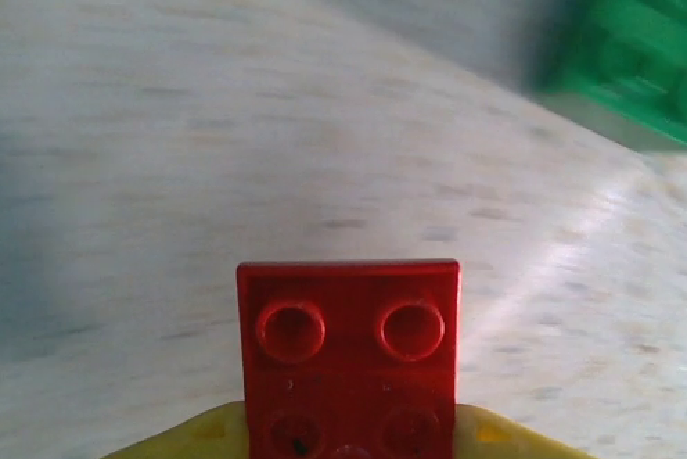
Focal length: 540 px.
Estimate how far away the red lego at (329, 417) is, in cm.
8.4
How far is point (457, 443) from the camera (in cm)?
7.7
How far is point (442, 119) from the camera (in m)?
0.12
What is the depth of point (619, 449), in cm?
13.6
